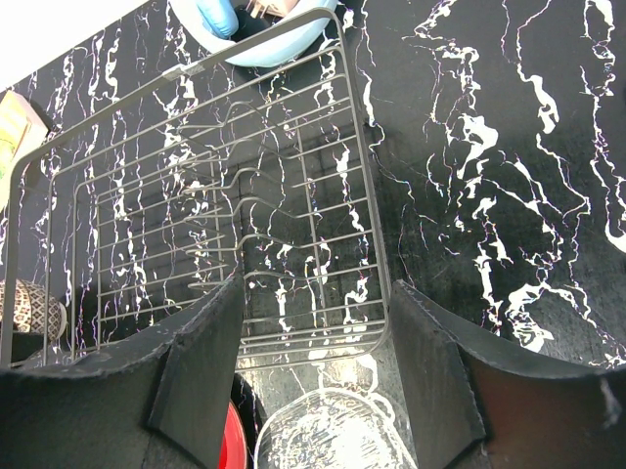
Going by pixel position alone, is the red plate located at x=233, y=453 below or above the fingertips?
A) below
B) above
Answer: A
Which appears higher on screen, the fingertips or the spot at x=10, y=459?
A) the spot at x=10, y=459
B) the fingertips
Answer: B
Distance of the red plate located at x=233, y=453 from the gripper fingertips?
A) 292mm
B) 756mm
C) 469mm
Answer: A
